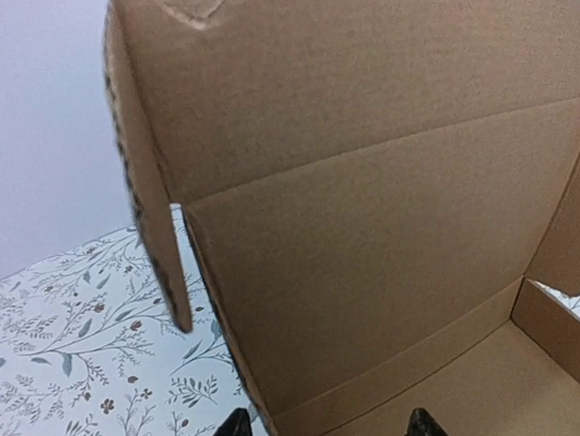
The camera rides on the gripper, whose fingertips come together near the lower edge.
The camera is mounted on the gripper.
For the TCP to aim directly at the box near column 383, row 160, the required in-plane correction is 17 mm right and 61 mm up.
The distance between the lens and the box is 117 mm.
